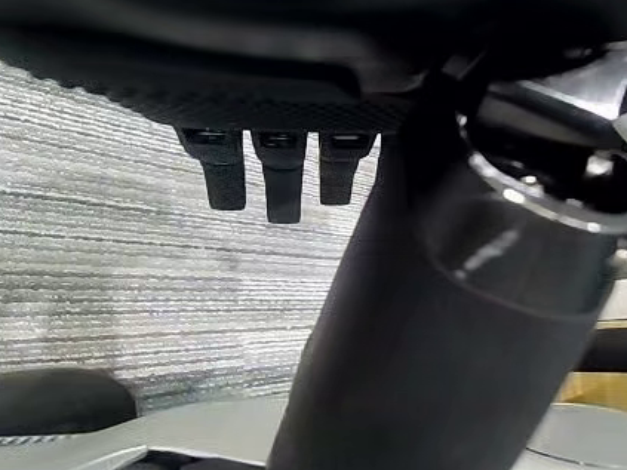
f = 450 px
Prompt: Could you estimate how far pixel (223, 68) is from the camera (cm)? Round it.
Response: 5 cm

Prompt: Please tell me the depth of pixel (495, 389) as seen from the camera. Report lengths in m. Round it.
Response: 0.06 m

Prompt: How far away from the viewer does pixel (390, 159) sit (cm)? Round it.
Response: 7 cm

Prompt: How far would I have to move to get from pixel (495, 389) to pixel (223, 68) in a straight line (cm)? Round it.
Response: 6 cm

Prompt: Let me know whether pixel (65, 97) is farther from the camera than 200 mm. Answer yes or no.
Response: Yes

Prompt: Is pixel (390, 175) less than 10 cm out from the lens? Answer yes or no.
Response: Yes

